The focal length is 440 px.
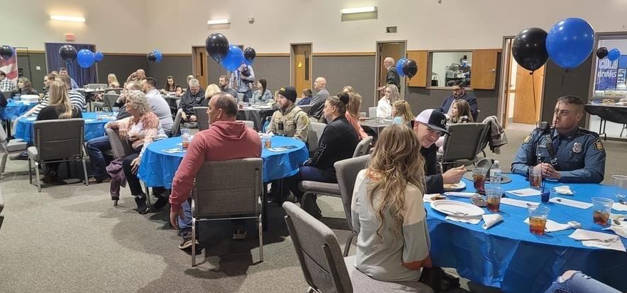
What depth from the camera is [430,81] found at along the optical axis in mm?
11191

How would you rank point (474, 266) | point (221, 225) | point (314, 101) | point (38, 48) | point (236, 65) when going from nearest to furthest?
point (474, 266) < point (221, 225) < point (314, 101) < point (236, 65) < point (38, 48)

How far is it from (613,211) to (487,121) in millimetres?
3325

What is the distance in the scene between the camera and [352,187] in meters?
2.92

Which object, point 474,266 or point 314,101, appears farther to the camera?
point 314,101

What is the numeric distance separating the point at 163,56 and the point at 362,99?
895 centimetres

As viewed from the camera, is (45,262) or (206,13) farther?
(206,13)

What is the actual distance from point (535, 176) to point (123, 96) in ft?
18.3

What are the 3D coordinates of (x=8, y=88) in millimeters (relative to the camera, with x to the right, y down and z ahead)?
(-7041, -1348, 10236)

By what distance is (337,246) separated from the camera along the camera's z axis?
1761 millimetres

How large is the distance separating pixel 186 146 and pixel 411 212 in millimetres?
2729

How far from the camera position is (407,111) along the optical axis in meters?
5.95

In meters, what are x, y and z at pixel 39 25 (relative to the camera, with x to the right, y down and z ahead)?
(-9.10, -4.03, 14.69)

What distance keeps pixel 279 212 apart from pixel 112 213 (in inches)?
69.1

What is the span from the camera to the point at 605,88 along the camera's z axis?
410 inches

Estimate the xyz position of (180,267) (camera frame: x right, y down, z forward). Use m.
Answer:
(-1.02, 0.93, 3.41)

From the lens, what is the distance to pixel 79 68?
1601 cm

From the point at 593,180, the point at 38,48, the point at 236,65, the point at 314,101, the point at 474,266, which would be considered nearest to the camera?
the point at 474,266

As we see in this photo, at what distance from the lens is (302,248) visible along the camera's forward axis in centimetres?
211

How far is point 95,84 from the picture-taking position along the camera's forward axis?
538 inches

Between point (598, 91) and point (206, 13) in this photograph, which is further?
point (206, 13)

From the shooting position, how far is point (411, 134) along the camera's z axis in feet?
6.77

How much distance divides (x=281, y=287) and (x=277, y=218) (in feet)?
4.66
